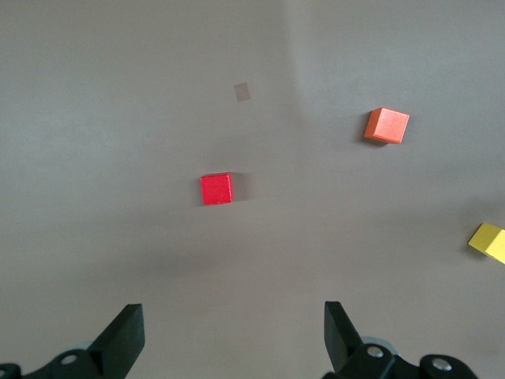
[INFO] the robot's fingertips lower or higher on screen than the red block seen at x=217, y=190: Lower
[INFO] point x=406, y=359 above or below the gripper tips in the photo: Below
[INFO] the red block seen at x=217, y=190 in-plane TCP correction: Left 5.4 cm and up 3.5 cm
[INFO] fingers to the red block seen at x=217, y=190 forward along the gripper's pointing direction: 35.9 cm
